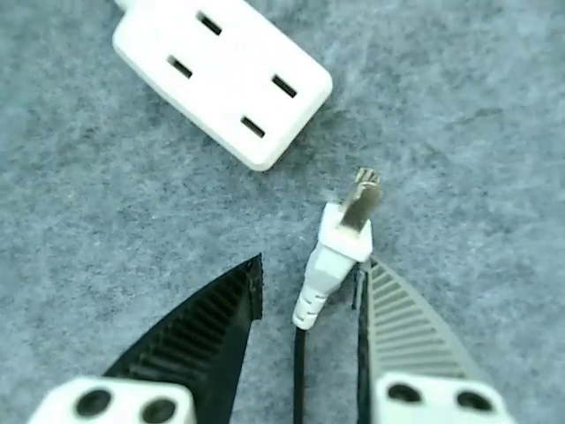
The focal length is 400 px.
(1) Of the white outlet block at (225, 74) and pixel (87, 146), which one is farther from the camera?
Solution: Pixel (87, 146)
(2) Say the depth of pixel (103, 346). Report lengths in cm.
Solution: Roughly 14.1 cm
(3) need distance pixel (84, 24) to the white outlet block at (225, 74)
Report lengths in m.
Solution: Roughly 0.049 m
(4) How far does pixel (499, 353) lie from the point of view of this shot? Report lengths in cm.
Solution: Roughly 13.7 cm
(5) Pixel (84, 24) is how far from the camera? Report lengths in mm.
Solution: Roughly 111 mm
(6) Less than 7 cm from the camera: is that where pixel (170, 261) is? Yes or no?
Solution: No
